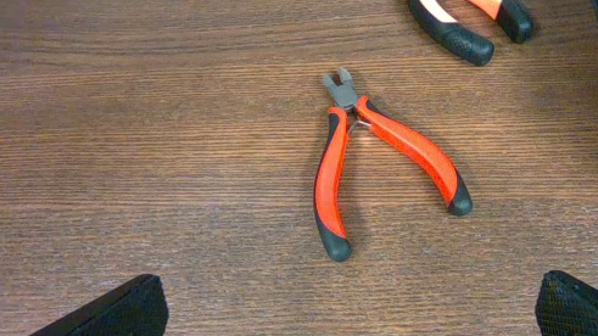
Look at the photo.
how much left or right till im lined up with the red pliers at (406, 140)
Report lengths in mm. 27 millimetres right
Along the approach direction, how far must the gripper still advance to reach the red pliers at (406, 140) in mm? About 114 millimetres
